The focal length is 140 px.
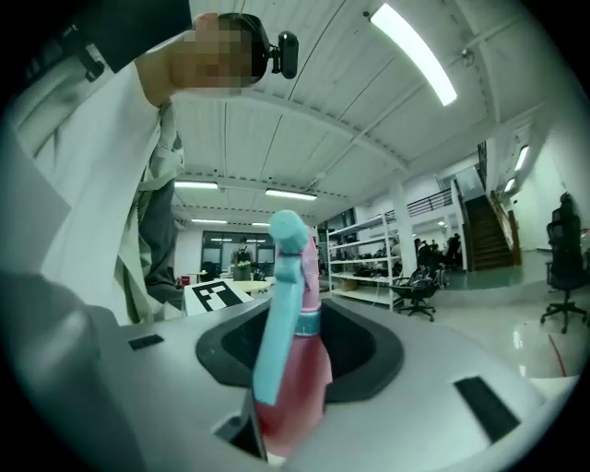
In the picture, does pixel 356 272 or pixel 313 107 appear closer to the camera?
pixel 313 107

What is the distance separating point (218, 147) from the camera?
2.027 m

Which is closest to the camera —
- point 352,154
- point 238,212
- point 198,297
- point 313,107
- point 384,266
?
point 198,297

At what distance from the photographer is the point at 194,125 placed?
1.484 metres

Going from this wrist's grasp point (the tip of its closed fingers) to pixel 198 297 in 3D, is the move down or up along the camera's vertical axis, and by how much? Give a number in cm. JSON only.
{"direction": "down", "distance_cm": 3.2}

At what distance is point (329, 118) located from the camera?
5.230ft

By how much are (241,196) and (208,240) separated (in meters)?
2.449

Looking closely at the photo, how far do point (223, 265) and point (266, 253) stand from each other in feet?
5.676

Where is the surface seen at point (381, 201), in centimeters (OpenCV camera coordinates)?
(267.7, -101.2, 403.2)

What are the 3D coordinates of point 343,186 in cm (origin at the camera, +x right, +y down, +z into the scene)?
(122.9, -124.6, 355.2)

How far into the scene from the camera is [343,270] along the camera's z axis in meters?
4.012

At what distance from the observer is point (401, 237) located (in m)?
2.526

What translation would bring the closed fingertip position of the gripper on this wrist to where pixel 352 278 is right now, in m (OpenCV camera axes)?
(1.375, 1.093, 3.145)

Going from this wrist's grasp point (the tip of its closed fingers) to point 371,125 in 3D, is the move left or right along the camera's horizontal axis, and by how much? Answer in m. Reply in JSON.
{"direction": "right", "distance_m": 1.096}

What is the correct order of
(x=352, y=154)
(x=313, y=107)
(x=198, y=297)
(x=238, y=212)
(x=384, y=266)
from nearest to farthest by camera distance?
(x=198, y=297) < (x=313, y=107) < (x=352, y=154) < (x=384, y=266) < (x=238, y=212)

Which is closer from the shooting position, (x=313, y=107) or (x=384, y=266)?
(x=313, y=107)

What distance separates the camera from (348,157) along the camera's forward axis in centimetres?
240.6

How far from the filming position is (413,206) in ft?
12.051

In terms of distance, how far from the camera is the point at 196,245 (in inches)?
182.46

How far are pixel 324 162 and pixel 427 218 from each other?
366.9 centimetres

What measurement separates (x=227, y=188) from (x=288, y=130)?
2161 mm

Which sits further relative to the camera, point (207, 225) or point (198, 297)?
point (207, 225)

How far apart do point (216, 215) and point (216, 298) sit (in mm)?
5339

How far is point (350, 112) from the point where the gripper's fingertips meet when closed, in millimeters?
2308

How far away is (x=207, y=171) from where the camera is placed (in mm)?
2591

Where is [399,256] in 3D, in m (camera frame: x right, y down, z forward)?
(2.151, 0.503, 2.543)

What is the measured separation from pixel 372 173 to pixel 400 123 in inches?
57.16
